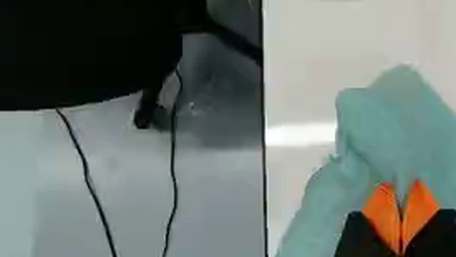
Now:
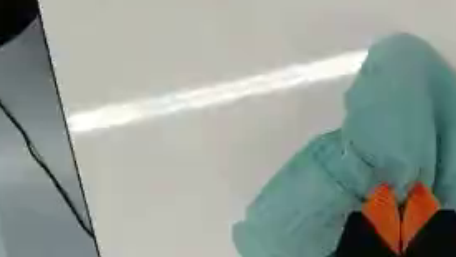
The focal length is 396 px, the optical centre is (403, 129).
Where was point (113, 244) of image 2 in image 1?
out of view
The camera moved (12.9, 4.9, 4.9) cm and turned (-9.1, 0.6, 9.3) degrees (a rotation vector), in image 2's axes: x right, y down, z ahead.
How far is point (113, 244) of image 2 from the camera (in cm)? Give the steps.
Match in image 1: out of view, so can't triangulate
Estimated depth ~ 26.2 cm
